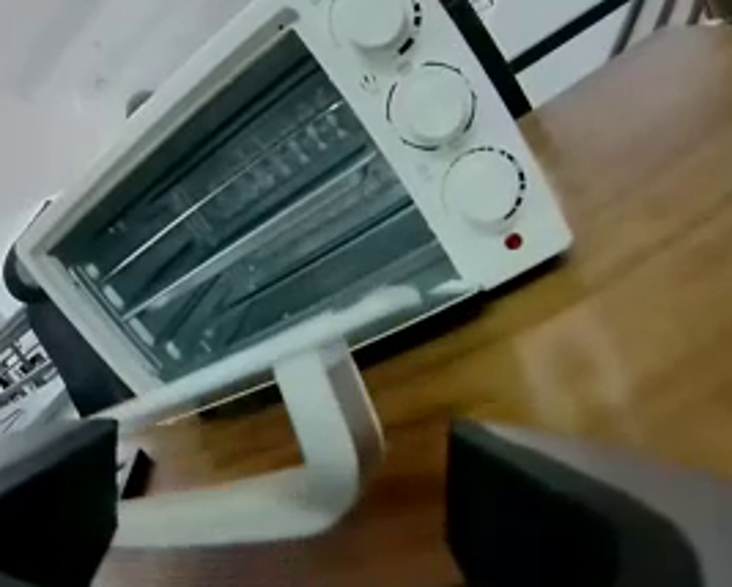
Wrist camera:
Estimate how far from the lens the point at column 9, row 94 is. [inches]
127.6
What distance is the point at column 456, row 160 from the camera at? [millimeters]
246
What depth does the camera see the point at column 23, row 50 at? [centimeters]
287.5
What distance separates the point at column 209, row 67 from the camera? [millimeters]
223
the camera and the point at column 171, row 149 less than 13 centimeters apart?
nope
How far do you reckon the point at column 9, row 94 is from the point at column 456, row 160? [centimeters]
547.4
